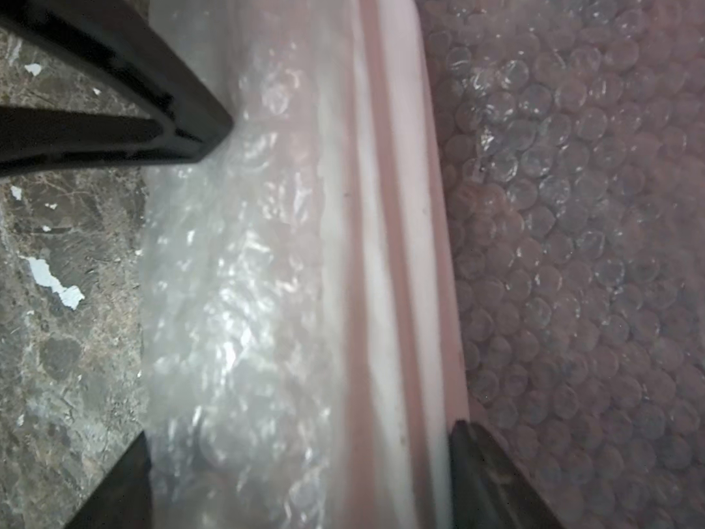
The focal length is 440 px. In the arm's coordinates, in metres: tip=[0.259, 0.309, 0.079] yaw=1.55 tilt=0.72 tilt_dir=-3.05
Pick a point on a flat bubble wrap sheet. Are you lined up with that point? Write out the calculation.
Flat bubble wrap sheet: at (666, 240)
Going straight down, the gripper lands at: (307, 451)
Offset right in the picture ≈ 0.120 m
Offset up in the picture ≈ 0.052 m
Picture right, in the arm's axes = (cos(yaw), sin(yaw)) = (cos(1.55), sin(1.55)) = (0.021, 1.000)
Picture up, in the arm's axes = (-sin(yaw), cos(yaw)) = (-1.000, 0.021)
Move = offset right × picture right + offset up × picture up = 0.120 × (0.021, 1.000) + 0.052 × (-1.000, 0.021) = (-0.049, 0.121) m
Goal = tip + move = (0.259, 0.309) + (-0.049, 0.121) = (0.210, 0.430) m
Length of the move = √((-0.049)² + 0.121²) = 0.131 m
Lined up (within 0.02 m)? 0.131 ≥ 0.02, so no
